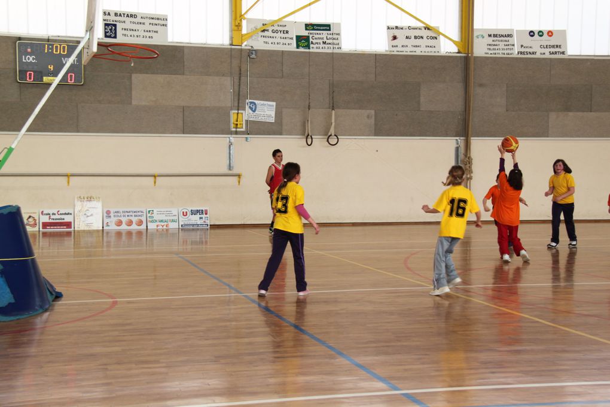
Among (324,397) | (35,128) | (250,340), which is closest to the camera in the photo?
(324,397)

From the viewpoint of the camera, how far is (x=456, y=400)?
3490mm

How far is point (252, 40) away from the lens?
642 inches

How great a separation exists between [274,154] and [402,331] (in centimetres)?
725

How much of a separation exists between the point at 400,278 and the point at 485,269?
1579 mm

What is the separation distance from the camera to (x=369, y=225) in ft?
55.3

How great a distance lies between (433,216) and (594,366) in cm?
1351

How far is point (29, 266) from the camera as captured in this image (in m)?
5.78

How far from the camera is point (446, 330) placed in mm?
5172

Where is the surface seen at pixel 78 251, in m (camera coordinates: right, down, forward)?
(-3.87, 0.82, 10.77)

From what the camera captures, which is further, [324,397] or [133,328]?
[133,328]

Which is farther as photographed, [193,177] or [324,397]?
[193,177]

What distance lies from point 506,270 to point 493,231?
672 centimetres

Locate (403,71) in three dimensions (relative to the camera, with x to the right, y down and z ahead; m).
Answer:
(2.66, -3.57, 17.05)

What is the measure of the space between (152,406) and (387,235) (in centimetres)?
1096

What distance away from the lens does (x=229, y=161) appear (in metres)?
16.2

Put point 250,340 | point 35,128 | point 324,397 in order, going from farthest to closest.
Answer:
point 35,128 > point 250,340 > point 324,397

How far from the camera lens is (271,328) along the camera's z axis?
17.1 ft

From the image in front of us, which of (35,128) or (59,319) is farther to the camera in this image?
(35,128)

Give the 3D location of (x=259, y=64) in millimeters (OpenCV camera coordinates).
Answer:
(-1172, -3595, 16359)

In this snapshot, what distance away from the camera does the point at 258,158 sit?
16406 mm

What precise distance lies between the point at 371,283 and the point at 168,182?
9.54m

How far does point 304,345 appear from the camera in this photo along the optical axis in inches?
185
